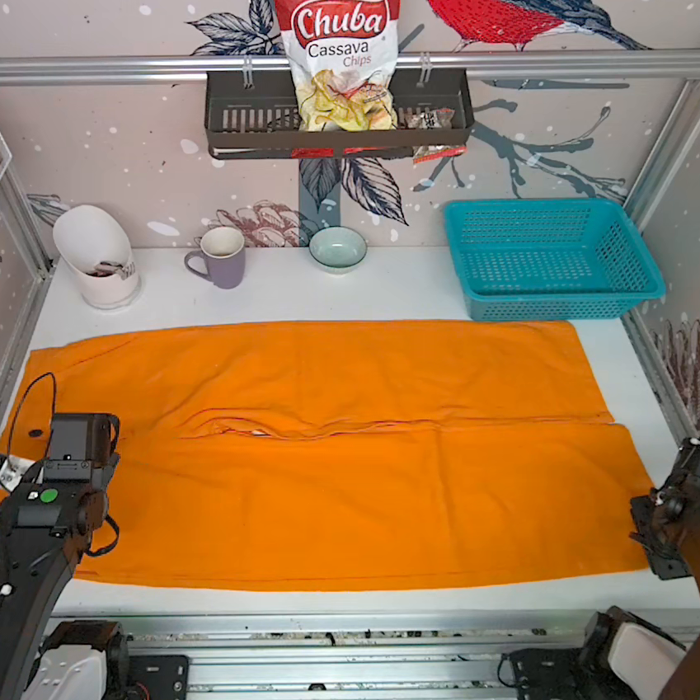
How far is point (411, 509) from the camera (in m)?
0.90
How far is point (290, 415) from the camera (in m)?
0.99
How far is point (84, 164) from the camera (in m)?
1.12
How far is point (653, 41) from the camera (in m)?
0.95
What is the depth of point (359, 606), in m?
0.82
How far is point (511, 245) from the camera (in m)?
1.24
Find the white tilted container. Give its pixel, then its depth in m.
(95, 246), 1.099 m
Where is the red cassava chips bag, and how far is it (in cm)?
(340, 21), 81.3 cm
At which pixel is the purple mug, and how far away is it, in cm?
(223, 248), 117.0 cm
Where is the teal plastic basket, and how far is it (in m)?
(538, 258), 1.235 m
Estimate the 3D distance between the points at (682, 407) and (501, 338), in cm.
33.0
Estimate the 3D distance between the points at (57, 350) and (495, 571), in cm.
81.4
